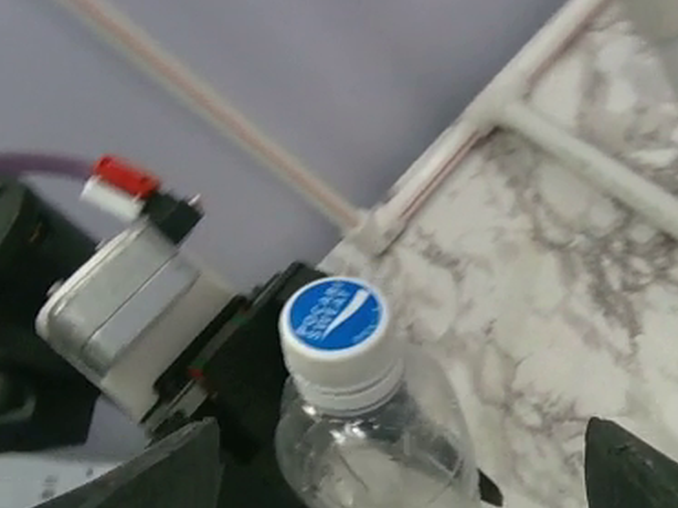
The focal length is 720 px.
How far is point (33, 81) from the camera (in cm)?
60.9
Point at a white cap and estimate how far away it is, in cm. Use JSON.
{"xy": [339, 335], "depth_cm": 18.5}
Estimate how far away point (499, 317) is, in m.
0.63
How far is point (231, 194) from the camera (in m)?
0.76
